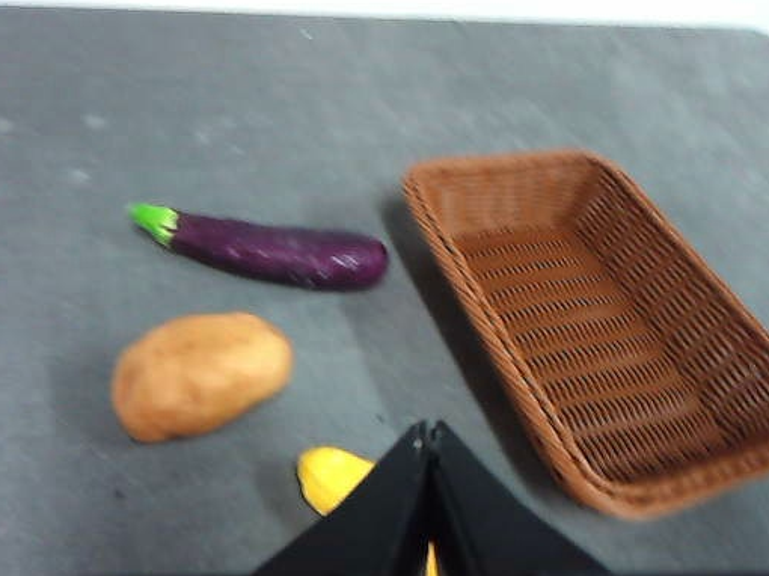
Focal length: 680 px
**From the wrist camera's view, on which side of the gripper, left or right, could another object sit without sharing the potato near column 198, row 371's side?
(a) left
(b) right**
b

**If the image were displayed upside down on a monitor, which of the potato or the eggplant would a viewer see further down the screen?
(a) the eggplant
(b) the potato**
a

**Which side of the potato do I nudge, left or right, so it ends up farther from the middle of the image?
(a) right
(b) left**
a

